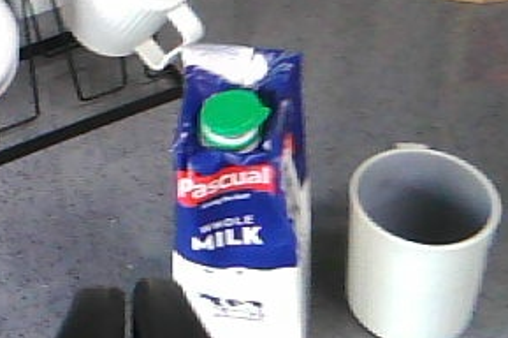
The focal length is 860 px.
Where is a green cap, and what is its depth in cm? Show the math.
Location: (232, 115)
Opposite edges: (199, 120), (264, 120)
Span in the image = 264 - 199 = 65 px
True span ≈ 3.3 cm
Depth = focal length * true span / span in the image = 860 * 3.3 / 65 = 43.7 cm
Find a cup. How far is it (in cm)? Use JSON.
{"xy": [424, 210], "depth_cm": 55.2}
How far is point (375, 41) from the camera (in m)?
0.790
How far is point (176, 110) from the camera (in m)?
0.741
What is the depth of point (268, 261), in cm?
45.9
